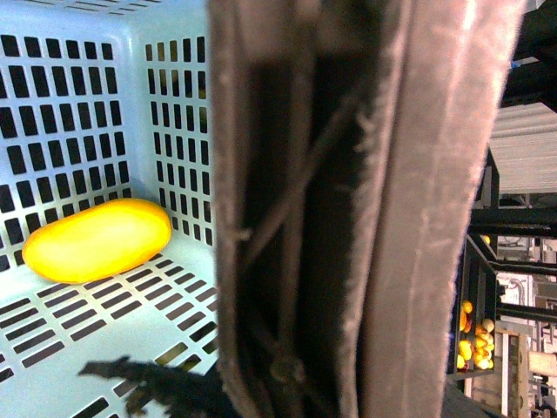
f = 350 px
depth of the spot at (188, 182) Around 30.5 cm.
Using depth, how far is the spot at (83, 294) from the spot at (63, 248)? Around 4.0 cm.
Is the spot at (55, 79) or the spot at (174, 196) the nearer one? The spot at (55, 79).
